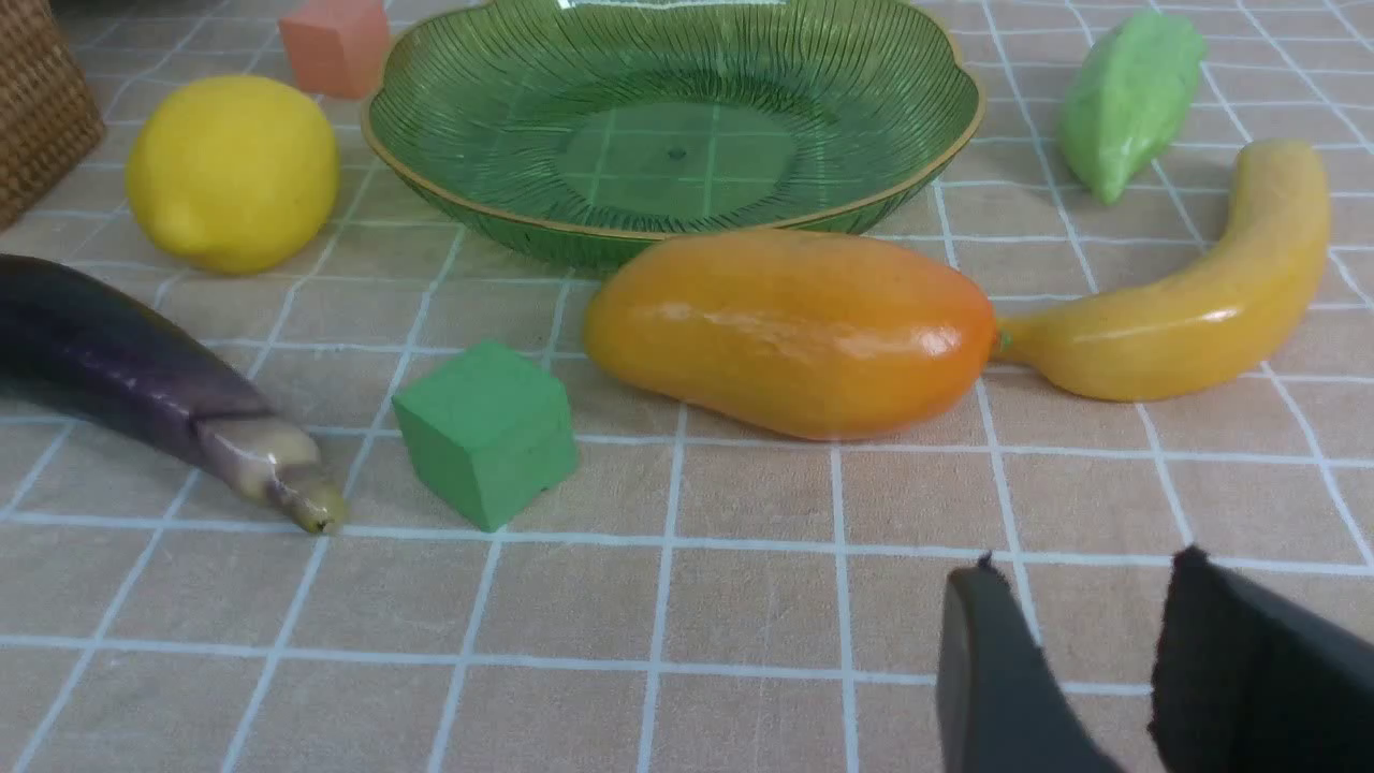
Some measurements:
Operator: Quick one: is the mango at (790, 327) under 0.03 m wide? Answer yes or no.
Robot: No
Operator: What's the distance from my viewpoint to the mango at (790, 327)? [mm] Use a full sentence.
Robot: The distance between the lens and the mango at (790, 327) is 269 mm.
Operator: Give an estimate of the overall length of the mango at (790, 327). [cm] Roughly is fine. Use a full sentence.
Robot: The overall length of the mango at (790, 327) works out to 12 cm.
